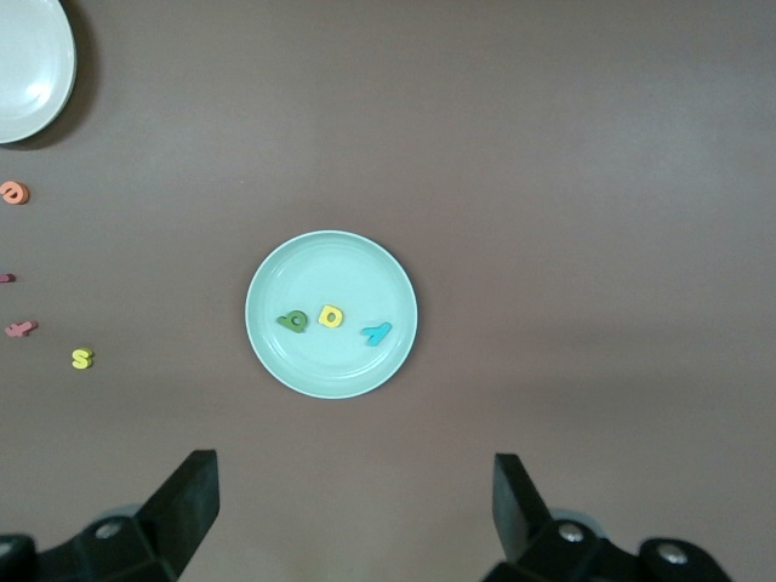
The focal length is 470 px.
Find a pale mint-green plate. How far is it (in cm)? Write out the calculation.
Pixel: (337, 269)
Endpoints: (246, 314), (417, 314)
Span in the image = 417 − 246 = 171 px
Actual span ≈ 19.9 cm
Distance from the camera = focal length × actual span ÷ span in the image = 470 × 19.9 ÷ 171 = 54.7 cm
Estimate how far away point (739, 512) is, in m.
0.594
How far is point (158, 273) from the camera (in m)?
0.562
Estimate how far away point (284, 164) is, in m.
0.537
